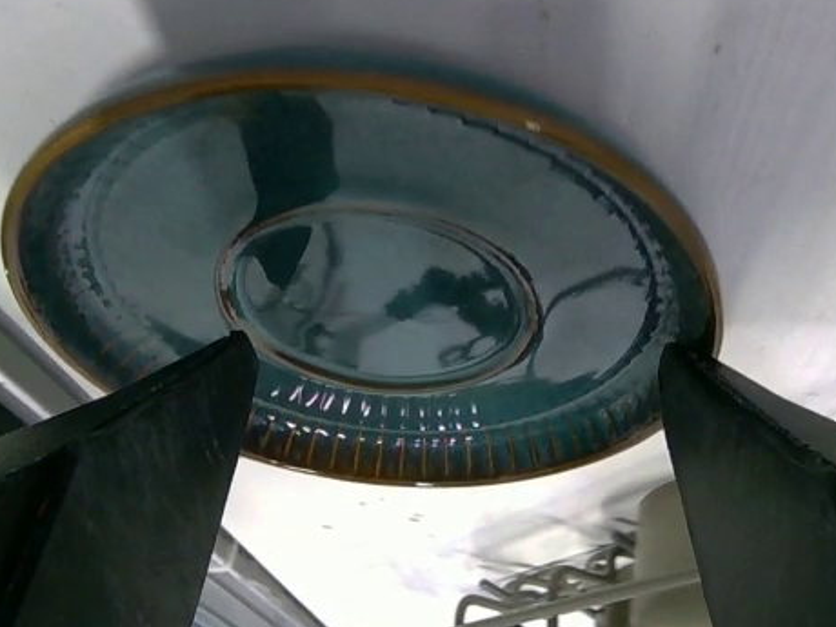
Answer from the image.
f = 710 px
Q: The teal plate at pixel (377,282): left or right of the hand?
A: left
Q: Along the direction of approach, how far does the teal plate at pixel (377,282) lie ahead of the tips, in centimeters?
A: 0.8
